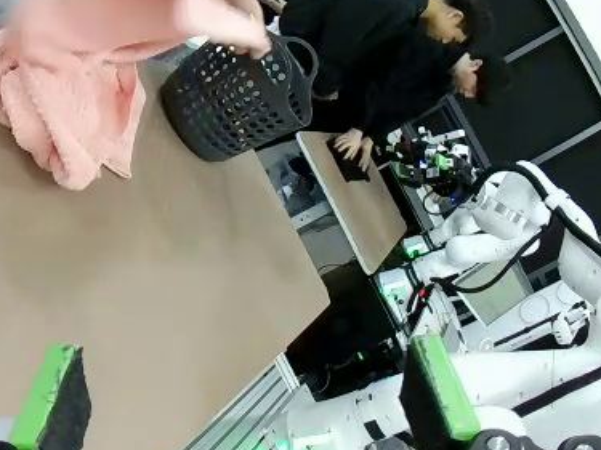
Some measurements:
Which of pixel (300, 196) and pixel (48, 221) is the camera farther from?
pixel (300, 196)
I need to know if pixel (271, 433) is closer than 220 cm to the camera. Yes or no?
yes
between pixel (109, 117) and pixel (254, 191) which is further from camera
pixel (254, 191)
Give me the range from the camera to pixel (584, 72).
439 cm
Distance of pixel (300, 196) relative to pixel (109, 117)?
172 cm
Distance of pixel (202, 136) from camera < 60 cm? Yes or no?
no
